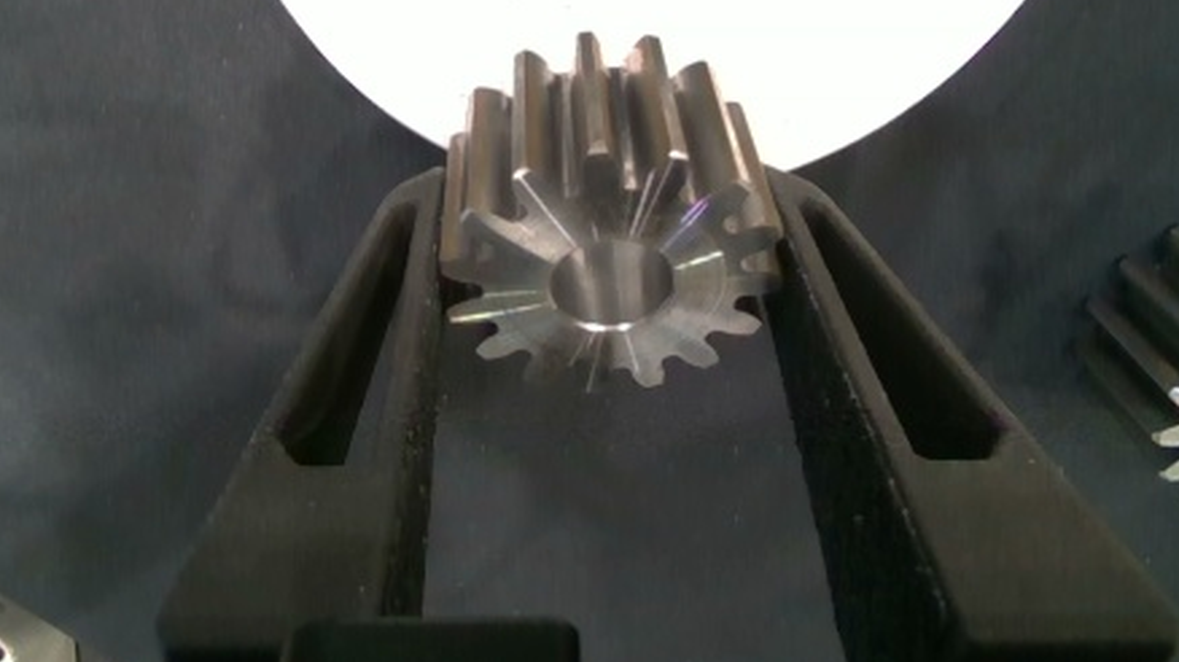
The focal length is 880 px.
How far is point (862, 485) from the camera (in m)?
0.081
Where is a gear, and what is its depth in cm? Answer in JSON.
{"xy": [609, 224], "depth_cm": 10.2}
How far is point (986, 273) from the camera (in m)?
0.171
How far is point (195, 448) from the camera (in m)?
0.203
